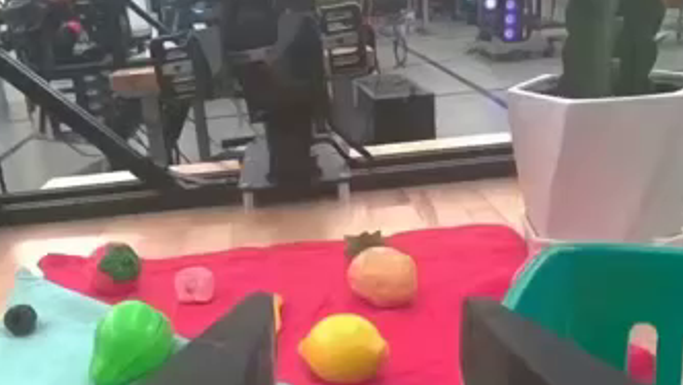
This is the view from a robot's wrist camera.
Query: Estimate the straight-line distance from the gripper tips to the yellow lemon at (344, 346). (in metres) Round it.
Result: 0.30 m
